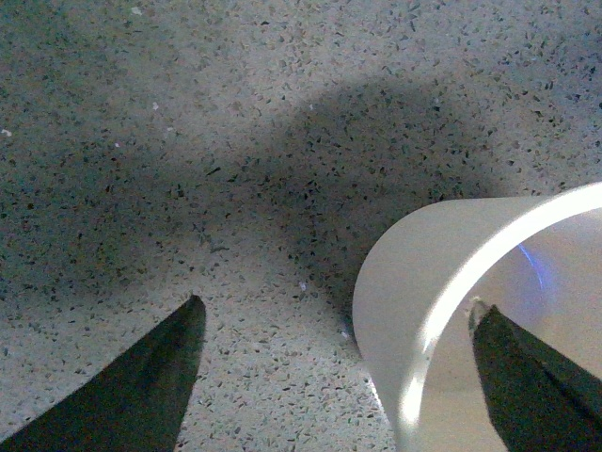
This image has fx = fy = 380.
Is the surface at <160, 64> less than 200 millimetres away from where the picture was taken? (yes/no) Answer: yes
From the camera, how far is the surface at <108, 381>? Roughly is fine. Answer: It's about 7 centimetres away.
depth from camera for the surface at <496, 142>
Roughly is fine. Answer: Estimated at 15 centimetres.
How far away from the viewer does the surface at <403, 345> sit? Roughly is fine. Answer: Depth: 8 centimetres.
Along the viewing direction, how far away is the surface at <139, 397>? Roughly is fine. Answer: 7 centimetres.
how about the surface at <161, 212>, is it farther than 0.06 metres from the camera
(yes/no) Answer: yes
